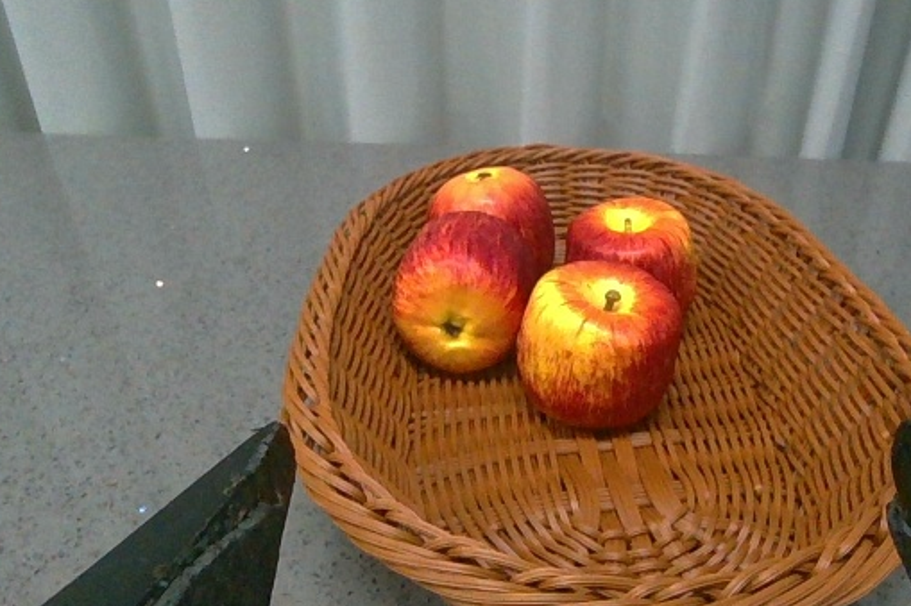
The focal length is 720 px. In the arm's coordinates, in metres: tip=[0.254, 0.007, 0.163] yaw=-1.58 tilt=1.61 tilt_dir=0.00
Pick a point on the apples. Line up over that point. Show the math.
Apples: at (602, 344)
Where the gripper would land: below the picture
Gap right in the picture: about 0.026 m
Gap up in the picture: about 0.154 m
Picture right, in the arm's axes = (cos(yaw), sin(yaw)) = (cos(-1.58), sin(-1.58)) = (-0.009, -1.000)
Picture up, in the arm's axes = (-sin(yaw), cos(yaw)) = (1.000, -0.009)
Move = gap right * picture right + gap up * picture up = 0.026 * (-0.009, -1.000) + 0.154 * (1.000, -0.009) = (0.154, -0.027) m
New position = tip + move = (0.254, 0.007) + (0.154, -0.027) = (0.408, -0.020) m
Distance to move = sqrt(0.154^2 + (-0.027)^2) = 0.156 m
Lined up before the move (within 0.02 m)? 0.156 >= 0.02, so no
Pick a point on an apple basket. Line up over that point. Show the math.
Apple basket: at (750, 508)
Where the gripper would land: below the picture
Gap right in the picture: about 0.083 m
Gap up in the picture: about 0.120 m
Picture right, in the arm's axes = (cos(yaw), sin(yaw)) = (cos(-1.58), sin(-1.58)) = (-0.009, -1.000)
Picture up, in the arm's axes = (-sin(yaw), cos(yaw)) = (1.000, -0.009)
Move = gap right * picture right + gap up * picture up = 0.083 * (-0.009, -1.000) + 0.120 * (1.000, -0.009) = (0.119, -0.084) m
New position = tip + move = (0.254, 0.007) + (0.119, -0.084) = (0.373, -0.077) m
Distance to move = sqrt(0.119^2 + (-0.084)^2) = 0.146 m
Lined up before the move (within 0.02 m)? 0.146 >= 0.02, so no
